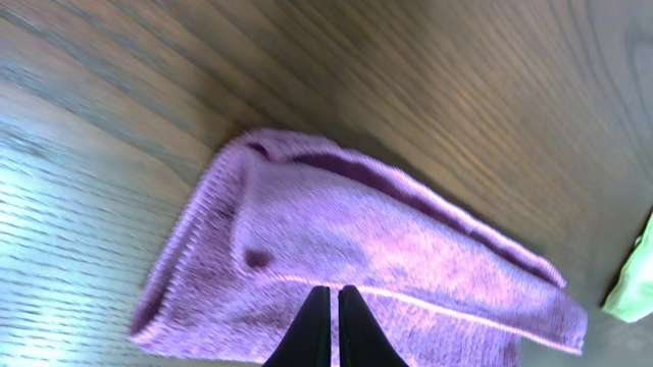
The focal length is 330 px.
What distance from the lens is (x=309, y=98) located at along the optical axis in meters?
0.15

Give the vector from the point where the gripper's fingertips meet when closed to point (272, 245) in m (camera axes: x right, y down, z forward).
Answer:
(-0.024, -0.006, 0.057)

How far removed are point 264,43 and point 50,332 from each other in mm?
146

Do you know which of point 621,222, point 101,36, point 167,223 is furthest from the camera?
point 621,222

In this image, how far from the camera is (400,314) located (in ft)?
0.71

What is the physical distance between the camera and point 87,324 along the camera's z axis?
0.14m

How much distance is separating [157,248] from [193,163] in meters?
0.04

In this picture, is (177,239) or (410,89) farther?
(410,89)

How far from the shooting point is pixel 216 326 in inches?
6.05

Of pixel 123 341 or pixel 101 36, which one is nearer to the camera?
pixel 101 36

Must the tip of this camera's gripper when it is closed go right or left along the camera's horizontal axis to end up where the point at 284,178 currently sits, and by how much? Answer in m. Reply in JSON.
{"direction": "left", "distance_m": 0.018}

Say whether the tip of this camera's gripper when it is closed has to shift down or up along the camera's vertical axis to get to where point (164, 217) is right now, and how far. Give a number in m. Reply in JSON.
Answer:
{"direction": "up", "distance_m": 0.020}

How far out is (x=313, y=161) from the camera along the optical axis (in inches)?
6.17

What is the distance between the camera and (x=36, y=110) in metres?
0.11

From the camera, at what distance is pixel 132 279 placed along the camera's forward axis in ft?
0.46

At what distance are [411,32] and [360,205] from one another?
9.2 centimetres

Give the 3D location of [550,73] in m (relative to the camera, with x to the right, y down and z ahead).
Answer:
(0.156, -0.078, 0.230)

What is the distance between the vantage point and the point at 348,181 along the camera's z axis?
0.536ft

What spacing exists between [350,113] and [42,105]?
12.1 cm

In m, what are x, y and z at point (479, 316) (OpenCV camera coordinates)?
(0.117, 0.102, 0.255)

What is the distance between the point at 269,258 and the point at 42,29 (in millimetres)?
116

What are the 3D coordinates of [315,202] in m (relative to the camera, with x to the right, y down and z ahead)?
(-0.006, 0.008, 0.154)

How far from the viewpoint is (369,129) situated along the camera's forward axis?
0.571 feet

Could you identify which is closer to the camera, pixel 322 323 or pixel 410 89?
pixel 322 323

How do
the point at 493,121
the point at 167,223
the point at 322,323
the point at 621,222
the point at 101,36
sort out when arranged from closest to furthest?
the point at 322,323 < the point at 101,36 < the point at 167,223 < the point at 493,121 < the point at 621,222

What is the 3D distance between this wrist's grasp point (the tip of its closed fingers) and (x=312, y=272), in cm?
7.2

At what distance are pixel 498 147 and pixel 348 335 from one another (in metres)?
0.20
